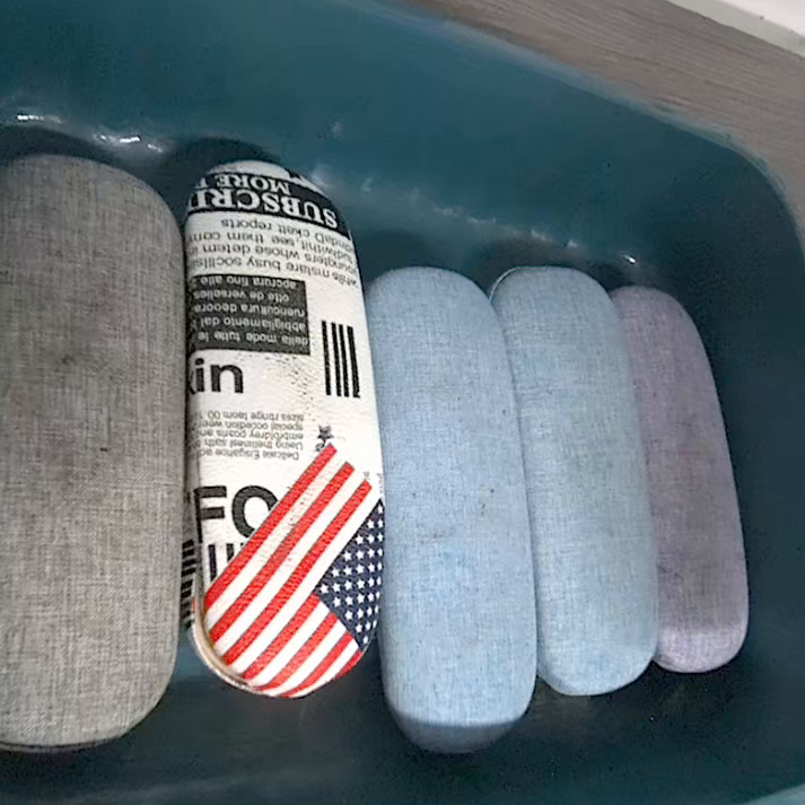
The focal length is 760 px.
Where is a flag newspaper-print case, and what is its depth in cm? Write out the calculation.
Position in the image: (278, 353)
Endpoints: (282, 168), (286, 695)
Size in the image = √((286 − 282)² + (695 − 168)²) = 527 px
Real size ≈ 15.7 cm
Depth = focal length × real size / size in the image = 760 × 15.7 / 527 = 22.6 cm
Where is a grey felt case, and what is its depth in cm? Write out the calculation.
Position in the image: (67, 456)
Endpoints: (50, 747), (87, 161)
Size in the image = √((87 − 50)² + (747 − 161)²) = 587 px
Real size ≈ 15.2 cm
Depth = focal length × real size / size in the image = 760 × 15.2 / 587 = 19.7 cm
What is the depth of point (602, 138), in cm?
29.7
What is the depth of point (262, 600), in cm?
21.7
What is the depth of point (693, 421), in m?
0.318
